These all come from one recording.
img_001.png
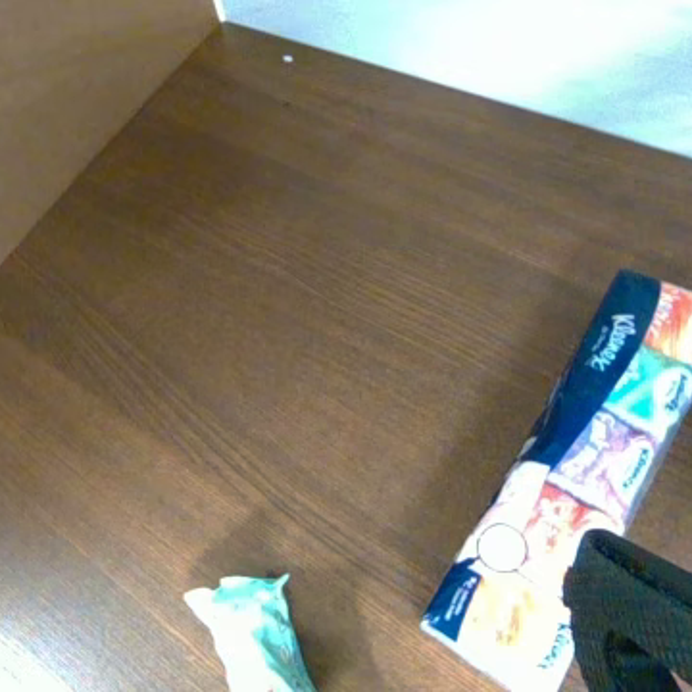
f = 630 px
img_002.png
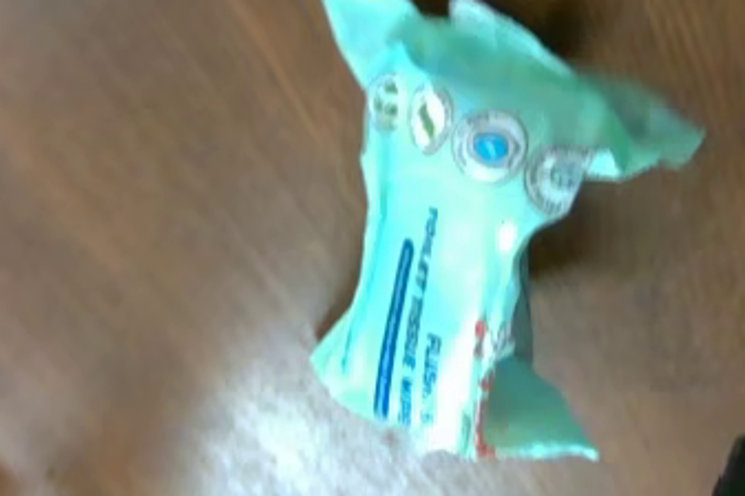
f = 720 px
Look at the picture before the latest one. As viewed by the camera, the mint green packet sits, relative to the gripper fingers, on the left.
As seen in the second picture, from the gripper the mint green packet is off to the right.
